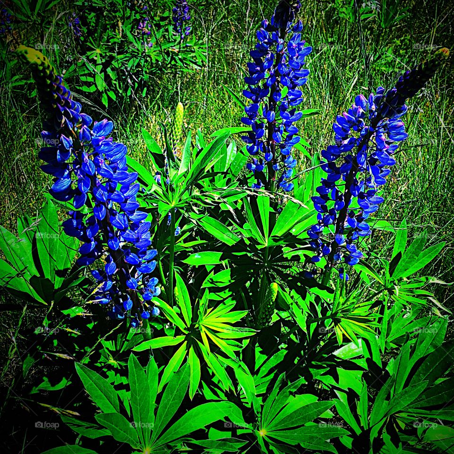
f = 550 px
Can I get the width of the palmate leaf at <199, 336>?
10.4 centimetres.
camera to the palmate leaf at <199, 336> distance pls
52.9 centimetres.
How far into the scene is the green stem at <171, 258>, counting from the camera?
50.4 centimetres.
